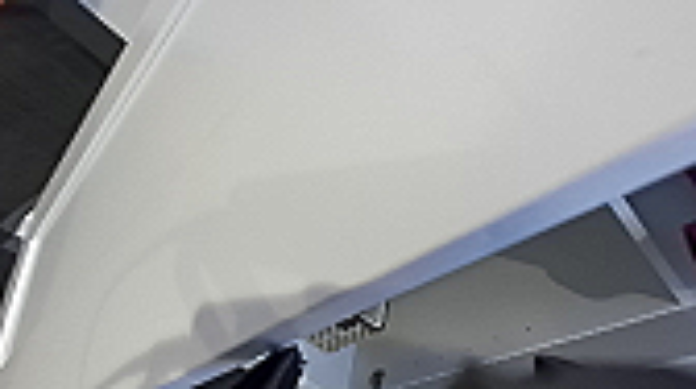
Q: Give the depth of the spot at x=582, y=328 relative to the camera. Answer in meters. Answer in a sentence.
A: From the viewpoint of this photo, the spot at x=582, y=328 is 0.649 meters away.
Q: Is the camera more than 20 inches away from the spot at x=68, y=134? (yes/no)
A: yes
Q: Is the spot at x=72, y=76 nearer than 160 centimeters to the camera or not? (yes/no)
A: yes
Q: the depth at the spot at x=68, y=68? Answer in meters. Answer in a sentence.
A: Along the camera's viewing axis, the spot at x=68, y=68 is 0.921 meters out.
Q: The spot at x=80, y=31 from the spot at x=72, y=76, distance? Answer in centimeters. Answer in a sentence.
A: Going straight from the spot at x=80, y=31 to the spot at x=72, y=76 covers 13.2 centimeters.
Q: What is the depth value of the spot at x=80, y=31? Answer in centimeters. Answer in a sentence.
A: The spot at x=80, y=31 has a depth from the camera of 94.7 centimeters.
